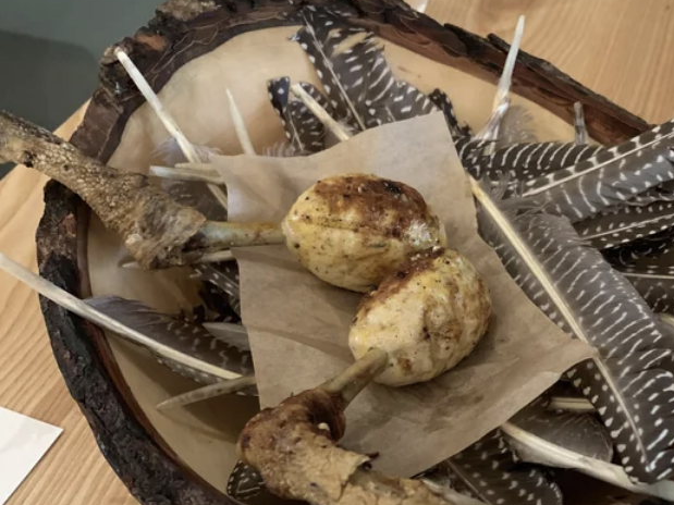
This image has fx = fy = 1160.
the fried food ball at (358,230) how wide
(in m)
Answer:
~0.039 m.
